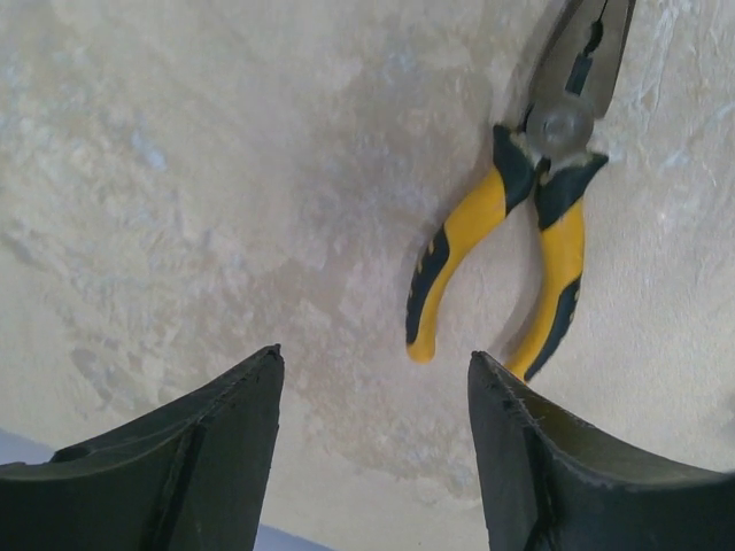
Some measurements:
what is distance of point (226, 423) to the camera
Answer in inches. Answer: 3.9 inches
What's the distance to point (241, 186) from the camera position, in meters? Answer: 0.186 meters
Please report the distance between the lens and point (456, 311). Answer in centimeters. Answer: 19.4 centimeters
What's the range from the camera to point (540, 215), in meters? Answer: 0.149 meters
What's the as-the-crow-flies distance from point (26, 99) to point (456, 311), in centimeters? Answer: 17.7 centimeters
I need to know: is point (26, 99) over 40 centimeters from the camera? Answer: no
